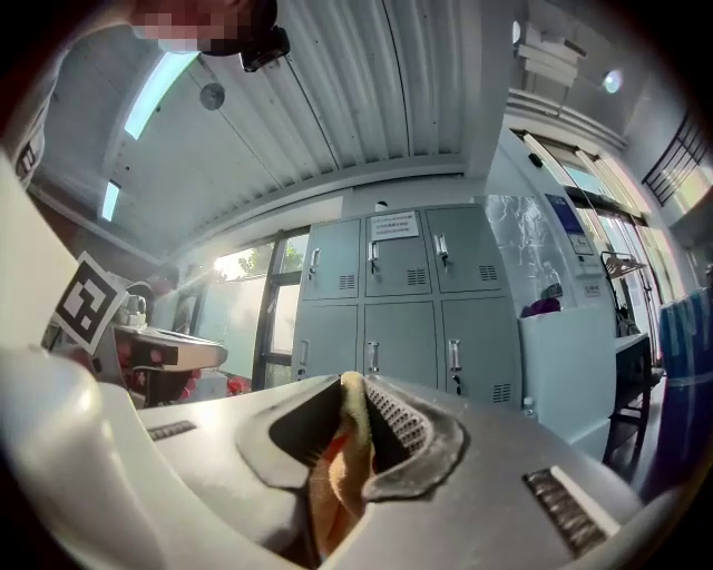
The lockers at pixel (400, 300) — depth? About 62.9 centimetres.
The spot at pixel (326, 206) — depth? About 166.1 centimetres.
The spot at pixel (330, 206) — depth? About 166.0 centimetres.
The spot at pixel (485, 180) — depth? About 120.9 centimetres.
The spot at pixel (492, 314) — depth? About 51.0 centimetres.
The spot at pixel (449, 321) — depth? About 55.2 centimetres.
